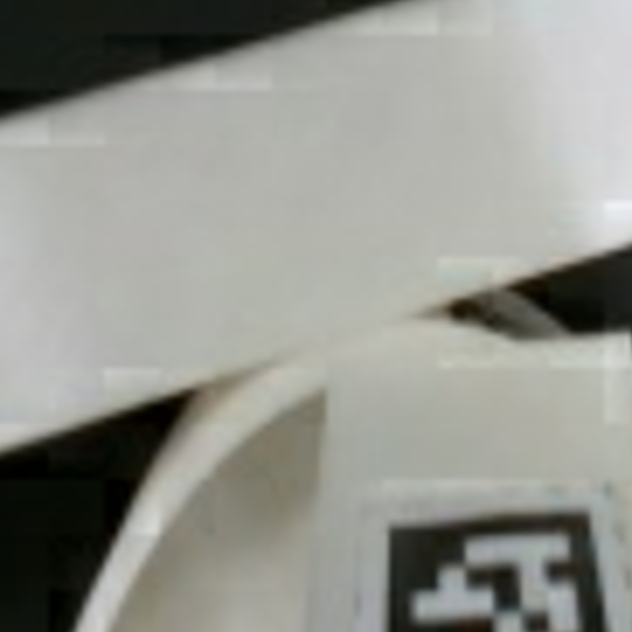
distance camera to point (3, 538) ... 6.4 inches
distance camera to point (24, 100) ... 6.2 inches
distance camera to point (65, 413) ... 5.2 inches
distance camera to point (156, 149) ... 5.0 inches
distance camera to point (45, 350) ... 5.1 inches
